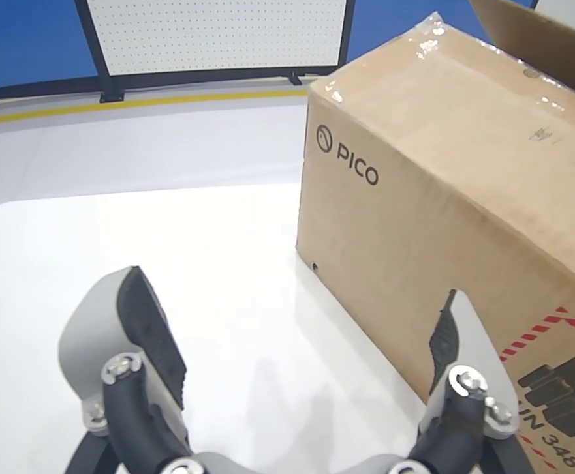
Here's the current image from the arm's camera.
Looking at this photo, what's the depth of the surface at (5, 381)? A rough figure will do. The surface at (5, 381) sits about 226 mm away.
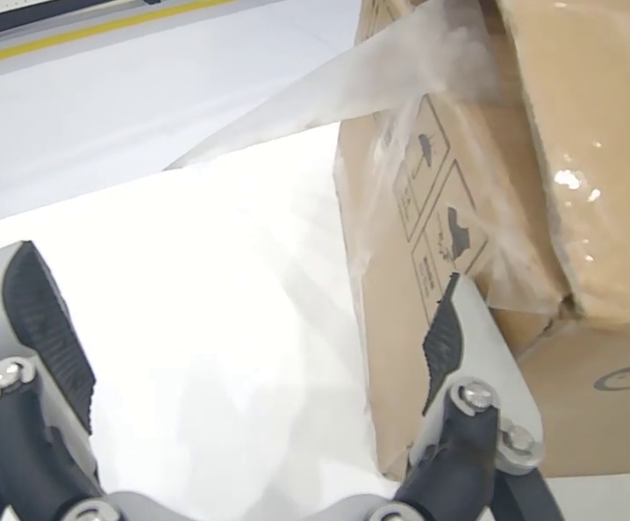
Looking at this photo, what's the depth of the box near (591, 186)? A rough figure will do. The box near (591, 186) sits about 111 mm away.
